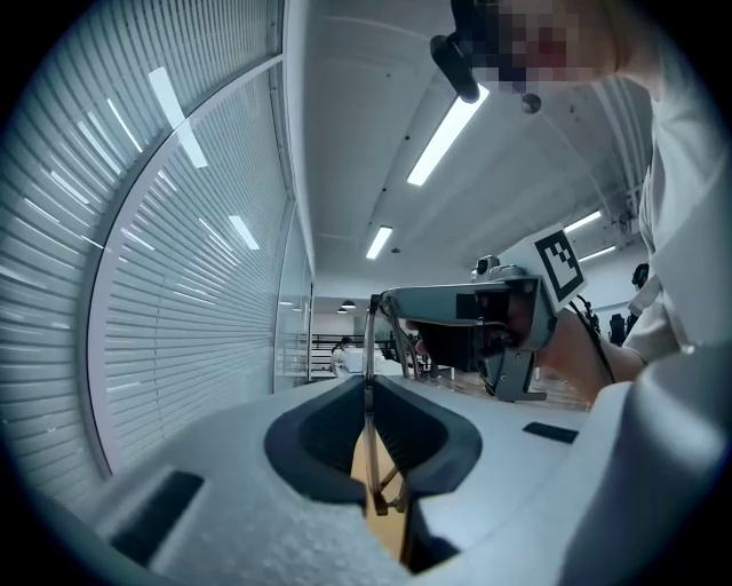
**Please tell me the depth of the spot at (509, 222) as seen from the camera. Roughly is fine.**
Roughly 3.3 m.

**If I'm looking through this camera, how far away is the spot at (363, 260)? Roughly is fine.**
Roughly 4.9 m.

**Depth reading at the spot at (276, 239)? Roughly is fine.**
Its depth is about 1.1 m.

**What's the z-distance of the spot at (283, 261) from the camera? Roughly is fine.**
That's 1.3 m.

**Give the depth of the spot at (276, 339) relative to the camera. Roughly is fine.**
That's 1.1 m.

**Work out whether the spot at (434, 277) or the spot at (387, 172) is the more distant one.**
the spot at (434, 277)

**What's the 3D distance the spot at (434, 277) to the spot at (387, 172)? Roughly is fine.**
approx 3.5 m

